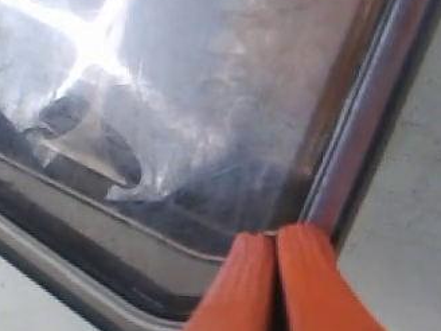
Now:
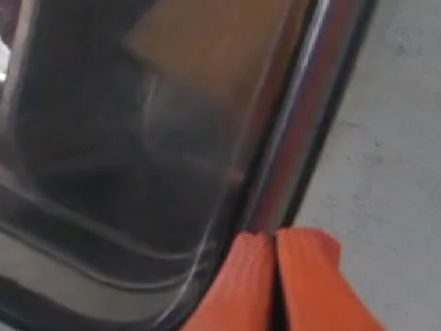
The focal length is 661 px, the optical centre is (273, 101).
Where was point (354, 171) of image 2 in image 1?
[414, 167]
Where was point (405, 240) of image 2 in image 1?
out of view
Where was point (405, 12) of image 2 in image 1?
out of view
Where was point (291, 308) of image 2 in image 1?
on the gripper
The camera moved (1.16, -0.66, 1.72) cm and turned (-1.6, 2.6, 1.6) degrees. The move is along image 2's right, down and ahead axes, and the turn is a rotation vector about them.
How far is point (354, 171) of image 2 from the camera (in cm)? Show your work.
Match in image 1: (414, 167)
Lens distortion: small
Corrected for the turn = (414, 167) rotated by (1.6, -2.6, -1.6) degrees = (384, 144)
Parallax in x = 384 − 354 = 30 px
Pixels from centre = 384 − 273 = 111 px
Depth = (focal length × move right − pixels from centre × move ahead) ÷ parallax = (661 × 1.16 − 111 × 1.72) ÷ 30 = (766.76 − 190.92) ÷ 30 = 575.84 ÷ 30 = 19.2 cm
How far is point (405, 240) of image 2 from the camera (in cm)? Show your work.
Match in image 1: out of view, so can't triangulate
Estimated depth ≈ 18.5 cm
